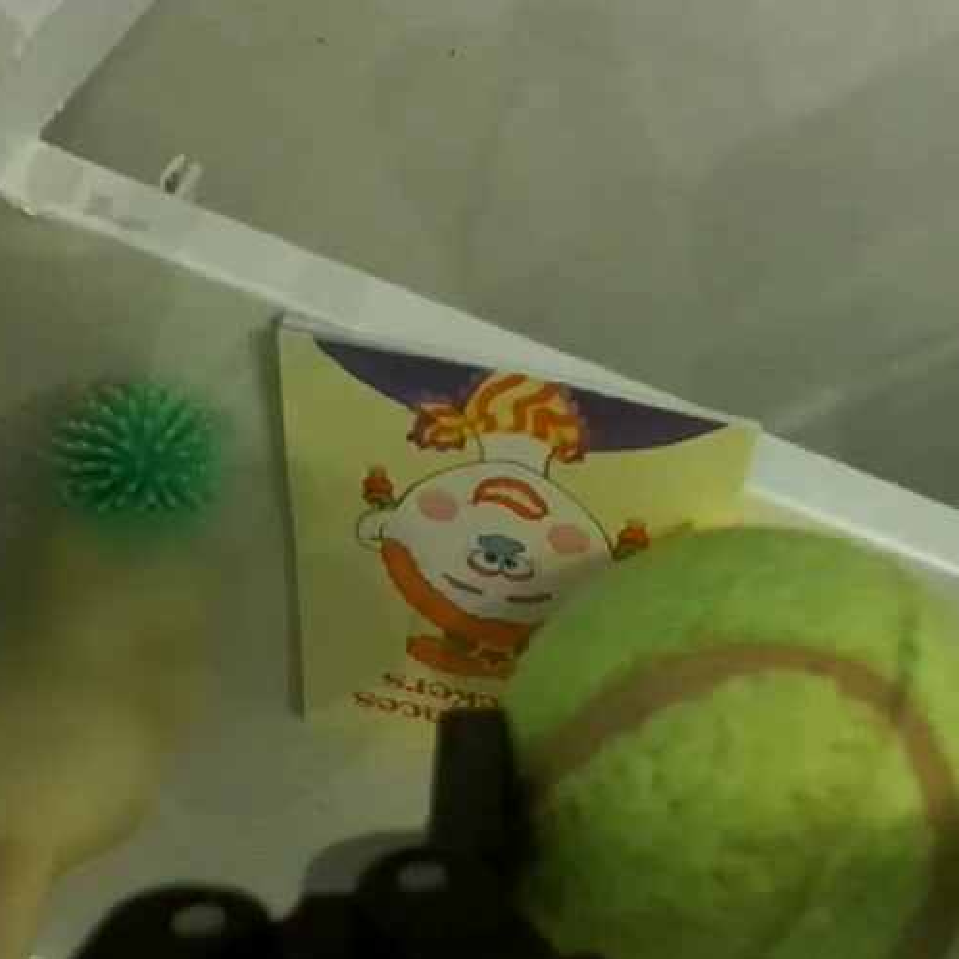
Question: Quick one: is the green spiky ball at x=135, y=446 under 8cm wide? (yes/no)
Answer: yes

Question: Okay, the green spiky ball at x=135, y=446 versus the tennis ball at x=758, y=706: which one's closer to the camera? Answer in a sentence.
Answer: Comparing the green spiky ball at x=135, y=446 with the tennis ball at x=758, y=706, the nearer to the camera is the tennis ball.

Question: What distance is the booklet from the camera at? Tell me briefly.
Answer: The booklet lies at roughly 31.4cm from the camera.

